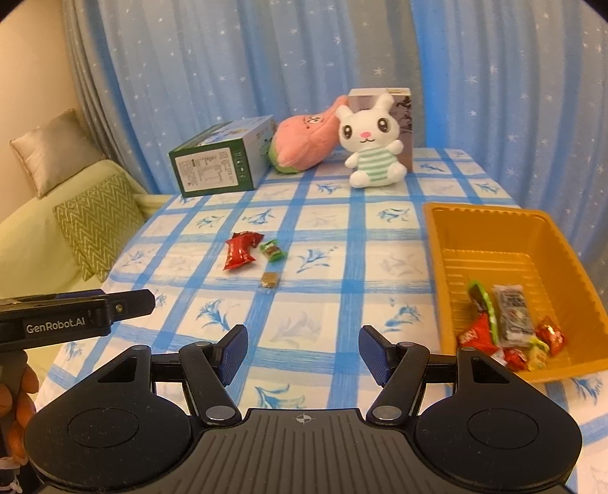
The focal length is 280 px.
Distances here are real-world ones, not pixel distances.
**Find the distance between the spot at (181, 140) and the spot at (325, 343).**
1185 millimetres

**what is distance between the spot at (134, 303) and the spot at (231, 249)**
260 millimetres

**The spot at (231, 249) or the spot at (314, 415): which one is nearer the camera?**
The spot at (314, 415)

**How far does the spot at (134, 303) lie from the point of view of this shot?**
175 millimetres

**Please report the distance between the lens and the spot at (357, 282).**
377 millimetres

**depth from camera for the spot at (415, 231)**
432 millimetres

